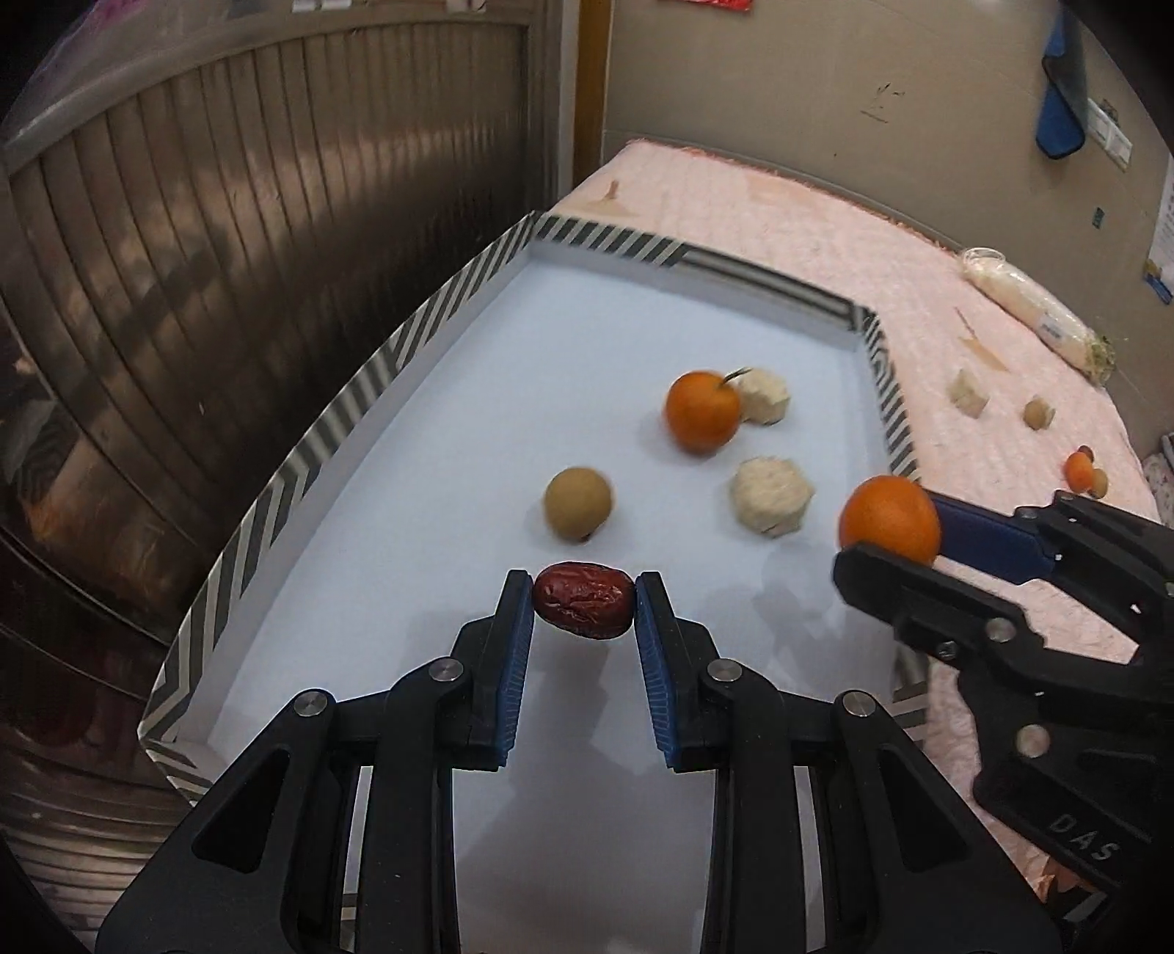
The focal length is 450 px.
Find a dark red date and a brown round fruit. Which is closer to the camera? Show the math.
Dark red date: at (584, 599), depth ≈ 11.3 cm
Brown round fruit: at (577, 503), depth ≈ 14.8 cm
Comparison: 11.3 < 14.8
Closer to the camera: dark red date
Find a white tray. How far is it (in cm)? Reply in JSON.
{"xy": [469, 470], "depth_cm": 17.6}
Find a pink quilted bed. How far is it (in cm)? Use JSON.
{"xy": [791, 234], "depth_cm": 35.7}
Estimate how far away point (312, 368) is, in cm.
31.4
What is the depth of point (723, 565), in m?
0.159
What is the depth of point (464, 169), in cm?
41.2
